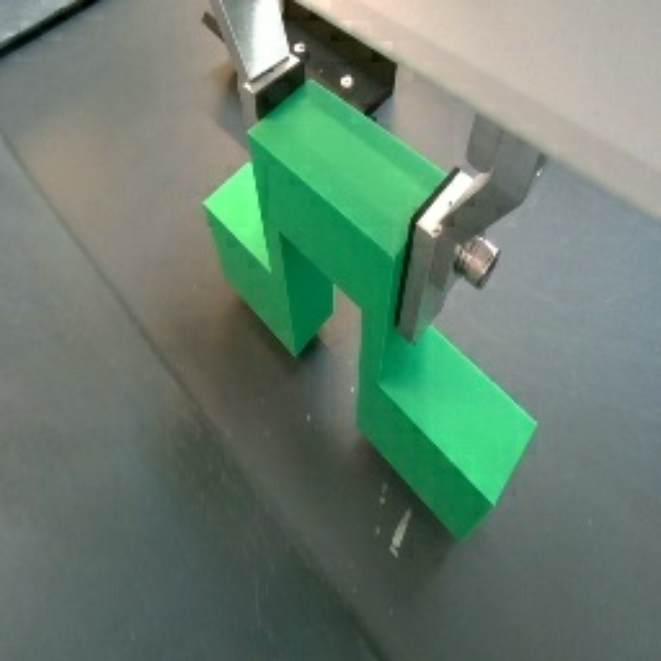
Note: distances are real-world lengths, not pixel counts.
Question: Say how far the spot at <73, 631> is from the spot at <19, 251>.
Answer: I get 16.7 centimeters.

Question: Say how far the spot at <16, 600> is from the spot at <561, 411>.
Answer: I get 23.5 centimeters.

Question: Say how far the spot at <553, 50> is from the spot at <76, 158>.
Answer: I get 32.4 centimeters.

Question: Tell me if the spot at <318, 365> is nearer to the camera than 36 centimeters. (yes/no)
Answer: Yes

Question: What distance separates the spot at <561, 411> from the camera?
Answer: 21.1 centimeters or so.

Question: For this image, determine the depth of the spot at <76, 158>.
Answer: Maybe 29.3 centimeters.

